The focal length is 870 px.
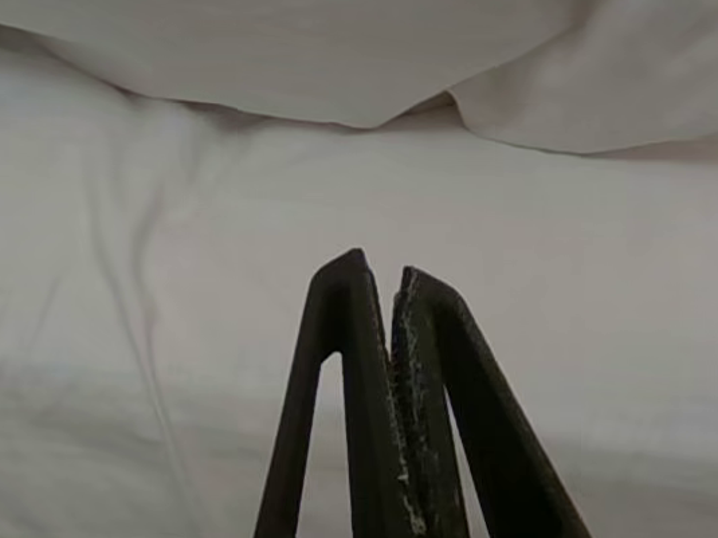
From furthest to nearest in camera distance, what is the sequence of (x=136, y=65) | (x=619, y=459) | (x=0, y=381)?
(x=136, y=65), (x=0, y=381), (x=619, y=459)

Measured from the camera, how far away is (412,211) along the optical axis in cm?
29.7

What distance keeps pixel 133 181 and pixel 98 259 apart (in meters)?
0.03

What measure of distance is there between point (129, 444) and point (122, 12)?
0.458ft

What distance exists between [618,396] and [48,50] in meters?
0.24

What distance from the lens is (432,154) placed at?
0.31 m

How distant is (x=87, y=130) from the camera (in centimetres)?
31.9

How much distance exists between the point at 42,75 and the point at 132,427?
0.15 metres

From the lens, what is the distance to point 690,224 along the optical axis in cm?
27.8

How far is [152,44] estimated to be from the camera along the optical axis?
0.29 metres

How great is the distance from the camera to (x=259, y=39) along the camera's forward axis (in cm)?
27.9

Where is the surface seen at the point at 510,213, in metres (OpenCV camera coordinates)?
(0.050, -0.018, 0.290)

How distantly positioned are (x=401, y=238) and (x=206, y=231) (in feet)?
0.22

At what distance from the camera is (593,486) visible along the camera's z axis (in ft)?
0.79

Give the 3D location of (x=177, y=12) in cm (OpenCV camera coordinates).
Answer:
(-5.8, -8.1, 27.5)

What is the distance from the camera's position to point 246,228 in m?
0.30

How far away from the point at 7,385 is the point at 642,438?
0.20 m

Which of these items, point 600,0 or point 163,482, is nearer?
point 600,0

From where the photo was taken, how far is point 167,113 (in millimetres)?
330

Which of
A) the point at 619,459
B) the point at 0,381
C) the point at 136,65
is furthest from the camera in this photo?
the point at 136,65

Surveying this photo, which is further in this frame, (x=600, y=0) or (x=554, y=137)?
(x=554, y=137)

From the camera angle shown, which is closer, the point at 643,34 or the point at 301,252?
the point at 643,34

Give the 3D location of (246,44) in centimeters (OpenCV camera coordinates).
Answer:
(-3.7, -7.2, 28.2)
